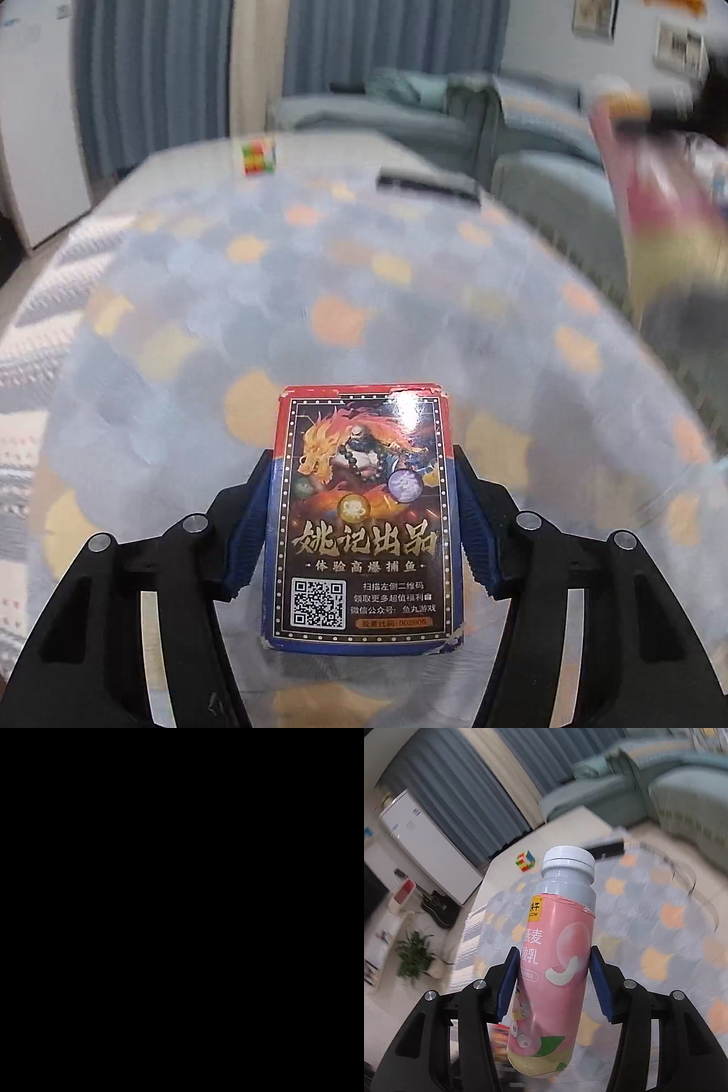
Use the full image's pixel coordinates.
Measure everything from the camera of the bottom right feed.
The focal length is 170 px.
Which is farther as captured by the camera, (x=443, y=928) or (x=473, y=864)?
(x=473, y=864)

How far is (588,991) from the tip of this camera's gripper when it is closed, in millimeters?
167

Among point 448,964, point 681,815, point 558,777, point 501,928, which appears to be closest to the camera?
point 501,928

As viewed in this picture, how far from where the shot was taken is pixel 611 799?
3.070 ft

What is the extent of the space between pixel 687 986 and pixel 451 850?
2194 mm

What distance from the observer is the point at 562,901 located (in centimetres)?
10.4

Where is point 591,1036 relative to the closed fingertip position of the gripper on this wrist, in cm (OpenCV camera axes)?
(5.6, 15.0, 6.9)

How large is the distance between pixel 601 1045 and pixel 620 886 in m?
0.309

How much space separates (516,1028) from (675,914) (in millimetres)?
290

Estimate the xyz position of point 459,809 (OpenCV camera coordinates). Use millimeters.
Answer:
(-1095, -1245, 1696)

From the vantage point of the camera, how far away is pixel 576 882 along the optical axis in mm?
112

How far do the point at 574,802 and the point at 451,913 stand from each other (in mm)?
1787

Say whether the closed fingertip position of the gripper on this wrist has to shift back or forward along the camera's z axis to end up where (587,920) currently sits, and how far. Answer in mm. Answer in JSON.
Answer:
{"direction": "back", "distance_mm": 23}

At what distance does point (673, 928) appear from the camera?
226mm

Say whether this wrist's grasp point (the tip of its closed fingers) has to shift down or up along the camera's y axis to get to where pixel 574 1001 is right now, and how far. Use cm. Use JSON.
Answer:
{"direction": "down", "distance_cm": 1.8}

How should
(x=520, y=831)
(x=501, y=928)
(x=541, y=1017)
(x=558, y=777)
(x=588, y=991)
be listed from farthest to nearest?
(x=520, y=831)
(x=558, y=777)
(x=501, y=928)
(x=588, y=991)
(x=541, y=1017)

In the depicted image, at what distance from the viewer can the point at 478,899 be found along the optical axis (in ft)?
2.573

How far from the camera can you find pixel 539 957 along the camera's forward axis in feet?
0.317

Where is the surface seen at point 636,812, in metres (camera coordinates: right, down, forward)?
(0.660, -0.731, 1.002)

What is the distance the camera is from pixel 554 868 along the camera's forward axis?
12.1 centimetres

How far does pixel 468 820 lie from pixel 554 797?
120.3 centimetres

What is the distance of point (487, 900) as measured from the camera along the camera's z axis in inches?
27.42

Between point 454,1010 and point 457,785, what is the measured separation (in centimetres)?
234.2

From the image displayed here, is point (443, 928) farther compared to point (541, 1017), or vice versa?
point (443, 928)

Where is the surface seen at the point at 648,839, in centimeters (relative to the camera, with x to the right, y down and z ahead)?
(68.8, -48.1, 95.6)

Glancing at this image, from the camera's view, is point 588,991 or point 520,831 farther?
point 520,831

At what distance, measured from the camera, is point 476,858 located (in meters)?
2.151
